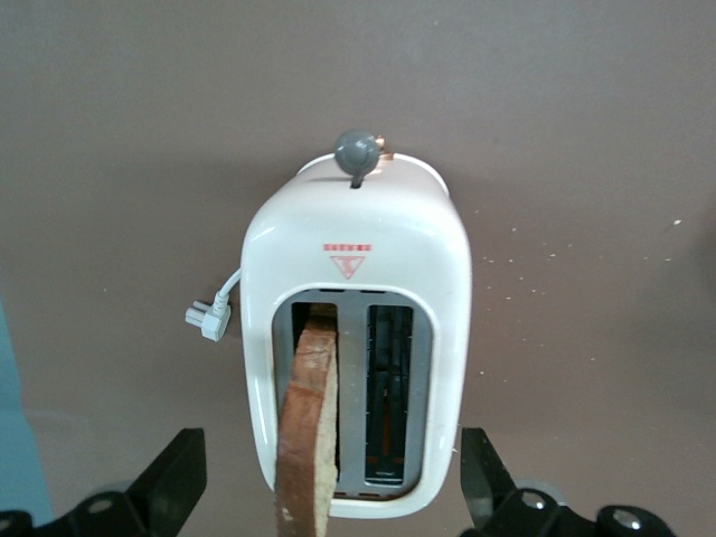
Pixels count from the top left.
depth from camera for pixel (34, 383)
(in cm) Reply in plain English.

It's roughly 46.7 cm from the lens.

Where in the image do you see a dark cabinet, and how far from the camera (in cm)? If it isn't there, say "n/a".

n/a

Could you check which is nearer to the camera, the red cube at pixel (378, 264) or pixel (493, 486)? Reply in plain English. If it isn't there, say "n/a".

n/a

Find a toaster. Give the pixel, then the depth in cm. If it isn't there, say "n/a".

(358, 256), 22.0 cm

